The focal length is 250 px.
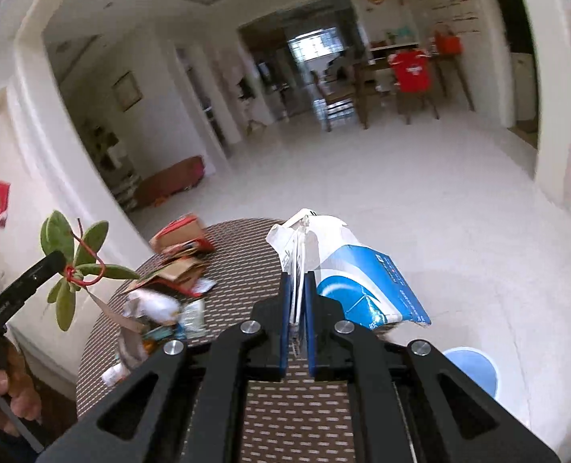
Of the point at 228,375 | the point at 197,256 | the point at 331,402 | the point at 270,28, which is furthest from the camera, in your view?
the point at 270,28

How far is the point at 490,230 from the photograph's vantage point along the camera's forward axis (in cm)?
94.9

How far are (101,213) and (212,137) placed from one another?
2.158m

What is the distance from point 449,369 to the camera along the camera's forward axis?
5.8 centimetres

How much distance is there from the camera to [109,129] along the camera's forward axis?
2.838 m

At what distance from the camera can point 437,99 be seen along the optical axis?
2586mm

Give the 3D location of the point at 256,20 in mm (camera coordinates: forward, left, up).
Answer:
(3069, 556, 3608)

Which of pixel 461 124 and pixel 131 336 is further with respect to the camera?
pixel 461 124

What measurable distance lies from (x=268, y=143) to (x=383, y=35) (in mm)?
2724

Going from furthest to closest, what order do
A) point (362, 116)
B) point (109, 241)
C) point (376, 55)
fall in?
point (376, 55), point (362, 116), point (109, 241)

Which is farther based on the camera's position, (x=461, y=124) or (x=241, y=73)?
(x=241, y=73)

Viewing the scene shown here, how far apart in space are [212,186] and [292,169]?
1.073 metres

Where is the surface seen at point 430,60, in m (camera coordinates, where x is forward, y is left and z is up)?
(1.956, -1.648, 1.943)

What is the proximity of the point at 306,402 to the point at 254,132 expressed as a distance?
4486mm

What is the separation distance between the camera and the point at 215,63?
3.389 metres

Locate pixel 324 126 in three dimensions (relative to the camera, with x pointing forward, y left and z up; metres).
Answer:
(3.056, -0.514, 1.398)

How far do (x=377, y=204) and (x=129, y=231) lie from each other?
1843 millimetres

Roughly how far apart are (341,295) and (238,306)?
221 mm

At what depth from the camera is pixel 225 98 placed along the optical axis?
3.625 m

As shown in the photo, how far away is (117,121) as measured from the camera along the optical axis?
2767 mm

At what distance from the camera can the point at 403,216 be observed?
1.303 m

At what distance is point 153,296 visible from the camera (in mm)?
323

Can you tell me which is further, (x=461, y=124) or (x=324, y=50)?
(x=324, y=50)
